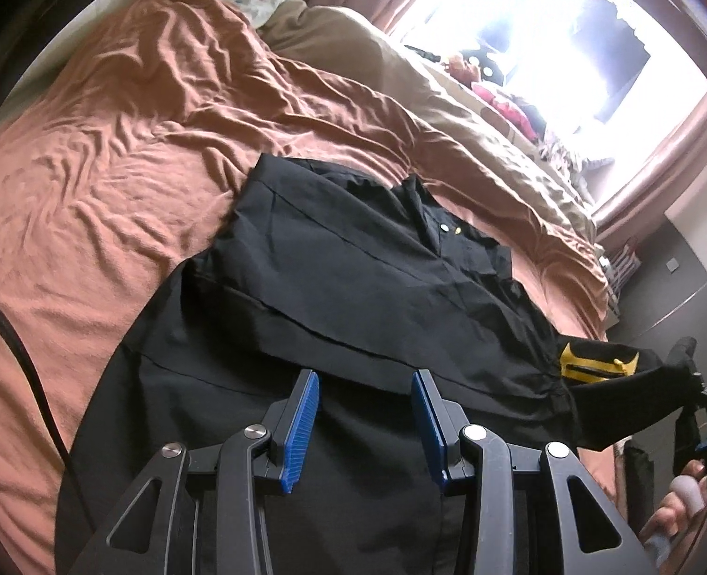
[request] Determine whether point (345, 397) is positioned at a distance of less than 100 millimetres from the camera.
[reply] no
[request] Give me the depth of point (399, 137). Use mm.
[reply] ~549 millimetres
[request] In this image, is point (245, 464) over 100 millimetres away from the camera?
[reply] no
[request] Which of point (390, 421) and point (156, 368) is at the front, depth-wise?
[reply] point (156, 368)
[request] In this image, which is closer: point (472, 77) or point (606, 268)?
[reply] point (606, 268)
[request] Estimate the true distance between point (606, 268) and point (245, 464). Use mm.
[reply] ~1678 millimetres
